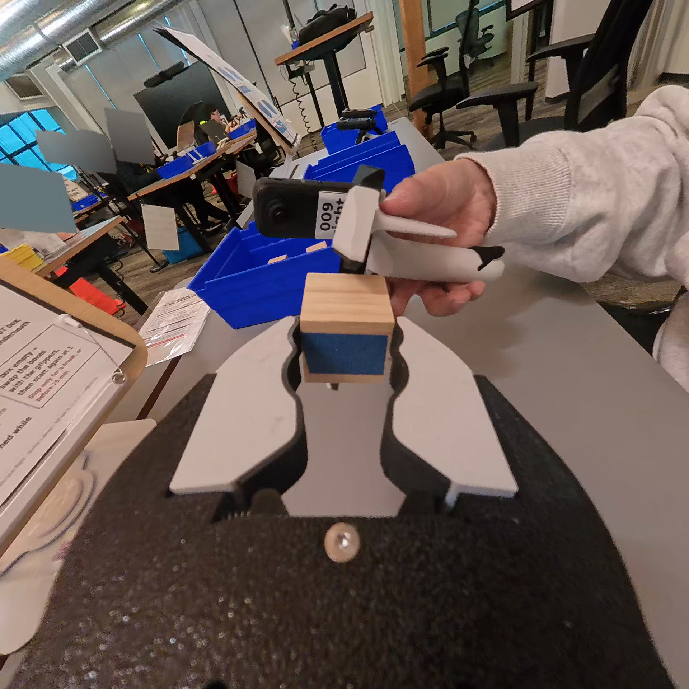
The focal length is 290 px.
<question>As seen in the photo, which lies farther from the camera: point x=589, y=413 or the grey table at x=540, y=372?</question>
<answer>The grey table at x=540, y=372 is the more distant one.</answer>
<question>What's the distance to point x=404, y=291 from the camera position?</question>
<answer>Somewhere near 22.4 cm.</answer>
<question>What's the depth of the blue bin at x=261, y=287 in this frame?</question>
<answer>I'd say 42.4 cm.</answer>
<question>From the camera, how far is point x=521, y=95?</question>
<answer>Its depth is about 88.9 cm.</answer>
<question>In this picture, how far from the camera is the wooden cube at x=346, y=328?</question>
<answer>Roughly 11.9 cm.</answer>
<question>Distance from the wooden cube at x=346, y=328 to the grey table at x=540, y=372?</question>
<answer>About 23.8 cm, straight-line.</answer>
